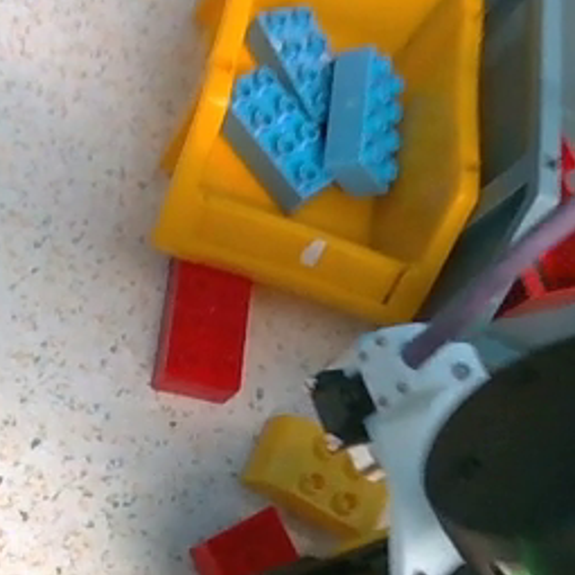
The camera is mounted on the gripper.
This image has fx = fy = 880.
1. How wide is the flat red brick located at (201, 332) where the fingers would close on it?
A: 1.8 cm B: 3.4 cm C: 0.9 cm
B: 3.4 cm
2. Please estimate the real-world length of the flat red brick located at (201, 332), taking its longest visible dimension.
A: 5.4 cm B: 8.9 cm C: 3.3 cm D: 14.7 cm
A: 5.4 cm
